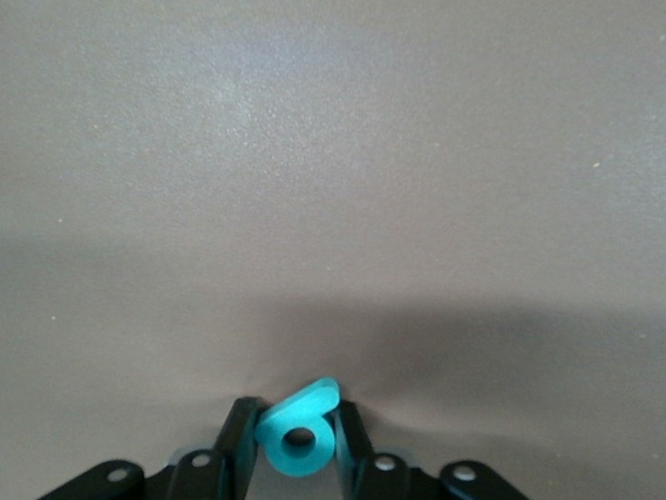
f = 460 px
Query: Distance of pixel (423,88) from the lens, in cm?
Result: Close to 14.7 centimeters.
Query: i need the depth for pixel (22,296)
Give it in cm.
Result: Around 16.1 centimeters.
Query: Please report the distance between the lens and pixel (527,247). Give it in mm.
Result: 148 millimeters, roughly.
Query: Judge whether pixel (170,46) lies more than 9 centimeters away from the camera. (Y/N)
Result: Y
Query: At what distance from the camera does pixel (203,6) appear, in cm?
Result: Roughly 15.1 centimeters.
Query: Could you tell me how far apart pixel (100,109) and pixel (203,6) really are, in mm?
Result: Close to 49 millimeters.
